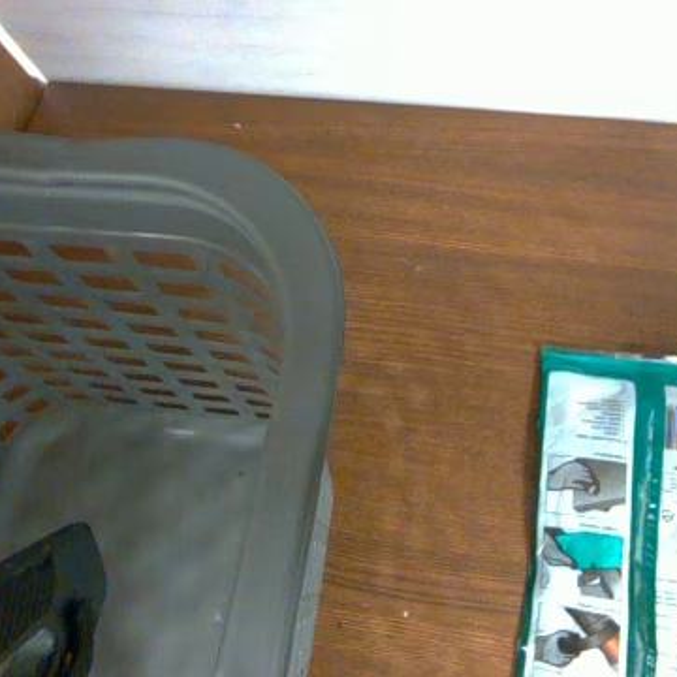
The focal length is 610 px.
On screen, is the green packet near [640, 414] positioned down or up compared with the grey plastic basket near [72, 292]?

down

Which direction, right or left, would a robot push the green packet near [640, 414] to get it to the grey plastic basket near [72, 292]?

left

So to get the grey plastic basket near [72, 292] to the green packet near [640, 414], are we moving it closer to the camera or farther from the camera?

farther

